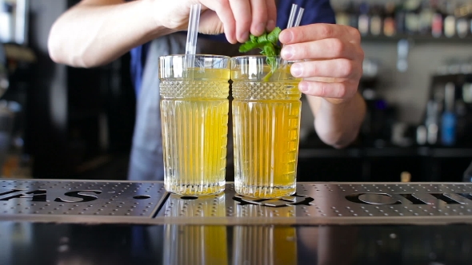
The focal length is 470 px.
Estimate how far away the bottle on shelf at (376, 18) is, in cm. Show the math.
Edge pixels: (376, 5), (376, 36)
True span: about 21.7 cm
Span in the image = 36 - 5 = 31 px
Depth = focal length * true span / span in the image = 470 * 21.7 / 31 = 329.0 cm
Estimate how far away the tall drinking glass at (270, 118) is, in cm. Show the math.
Edge pixels: (264, 55), (268, 198)
True span: about 25.6 cm
Span in the image = sqrt((268 - 264)^2 + (198 - 55)^2) = 143 px
Depth = focal length * true span / span in the image = 470 * 25.6 / 143 = 84.1 cm
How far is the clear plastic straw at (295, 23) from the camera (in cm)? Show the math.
Edge pixels: (297, 5), (288, 62)
True span: about 10.4 cm
Span in the image = sqrt((297 - 288)^2 + (62 - 5)^2) = 58 px
Depth = focal length * true span / span in the image = 470 * 10.4 / 58 = 84.3 cm
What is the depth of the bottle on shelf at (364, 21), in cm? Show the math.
Edge pixels: (363, 2), (363, 35)
True span: about 23.8 cm
Span in the image = 35 - 2 = 33 px
Depth = focal length * true span / span in the image = 470 * 23.8 / 33 = 339.0 cm
